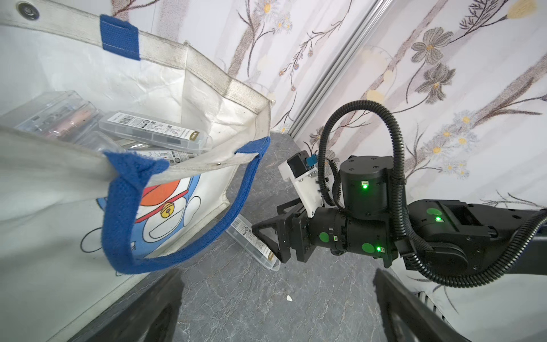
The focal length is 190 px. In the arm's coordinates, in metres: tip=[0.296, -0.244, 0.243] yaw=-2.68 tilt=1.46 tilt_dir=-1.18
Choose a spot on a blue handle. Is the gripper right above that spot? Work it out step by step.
Blue handle: at (135, 168)
Spot straight below the gripper: below the image
Gap right in the image ≈ -0.085 m
Gap up in the image ≈ 0.035 m
Image right, in the arm's axes = (cos(yaw), sin(yaw)) = (cos(-2.68), sin(-2.68)) = (-0.895, -0.445)
Image up, in the arm's axes = (-sin(yaw), cos(yaw)) = (0.445, -0.895)
Move = gap right × image right + gap up × image up = -0.085 × (-0.895, -0.445) + 0.035 × (0.445, -0.895) = (0.092, 0.006) m
Goal = tip + move = (0.296, -0.244) + (0.092, 0.006) = (0.388, -0.238) m
Length of the move = √(0.092² + 0.006²) = 0.092 m
Lined up (within 0.02 m)? 0.092 ≥ 0.02, so no
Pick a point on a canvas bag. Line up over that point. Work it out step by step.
Canvas bag: at (71, 50)
Spot straight below the gripper: below the image
Gap right in the image ≈ -0.240 m
Gap up in the image ≈ 0.202 m
Image right, in the arm's axes = (cos(yaw), sin(yaw)) = (cos(-2.68), sin(-2.68)) = (-0.895, -0.445)
Image up, in the arm's axes = (-sin(yaw), cos(yaw)) = (0.445, -0.895)
Move = gap right × image right + gap up × image up = -0.240 × (-0.895, -0.445) + 0.202 × (0.445, -0.895) = (0.305, -0.074) m
Goal = tip + move = (0.296, -0.244) + (0.305, -0.074) = (0.601, -0.318) m
Length of the move = √(0.305² + (-0.074)²) = 0.314 m
Lined up already (within 0.02 m)? 0.314 ≥ 0.02, so no
